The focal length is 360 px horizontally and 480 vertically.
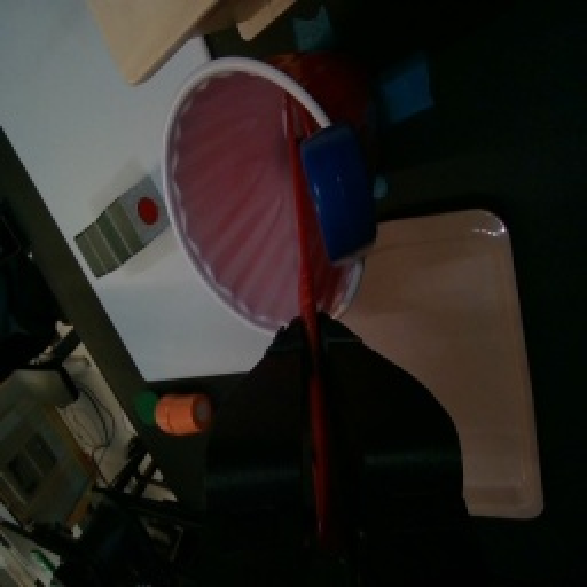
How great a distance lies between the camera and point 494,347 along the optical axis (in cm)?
26.8

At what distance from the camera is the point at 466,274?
251mm

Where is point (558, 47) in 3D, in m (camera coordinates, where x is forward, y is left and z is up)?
(0.181, -0.134, 0.094)

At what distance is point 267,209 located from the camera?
0.682 ft

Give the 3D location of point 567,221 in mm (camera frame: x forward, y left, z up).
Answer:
(213, -163, 33)

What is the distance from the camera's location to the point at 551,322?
9.59 inches

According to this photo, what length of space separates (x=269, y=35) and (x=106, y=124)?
17.7 cm

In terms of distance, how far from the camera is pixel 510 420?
0.954 ft

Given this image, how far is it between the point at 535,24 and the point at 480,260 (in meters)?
0.11

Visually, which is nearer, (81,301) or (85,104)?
(85,104)

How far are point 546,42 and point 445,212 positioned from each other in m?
0.08

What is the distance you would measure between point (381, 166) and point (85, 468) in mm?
2657

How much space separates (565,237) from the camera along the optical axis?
0.22 metres

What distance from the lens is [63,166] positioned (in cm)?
36.9

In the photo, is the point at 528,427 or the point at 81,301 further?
the point at 81,301

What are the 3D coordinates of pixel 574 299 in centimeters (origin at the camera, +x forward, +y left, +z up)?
(23.1, -18.2, -0.2)

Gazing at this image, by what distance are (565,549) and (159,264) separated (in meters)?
0.45

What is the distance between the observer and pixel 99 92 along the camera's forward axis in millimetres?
308

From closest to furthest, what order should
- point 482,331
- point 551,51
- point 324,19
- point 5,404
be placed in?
point 551,51, point 324,19, point 482,331, point 5,404

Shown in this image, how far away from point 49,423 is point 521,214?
2.61 meters

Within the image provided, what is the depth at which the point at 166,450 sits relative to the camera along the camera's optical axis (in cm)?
57.4

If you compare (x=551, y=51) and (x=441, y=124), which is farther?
(x=441, y=124)

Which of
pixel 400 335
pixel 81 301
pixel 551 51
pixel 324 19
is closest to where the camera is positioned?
pixel 551 51
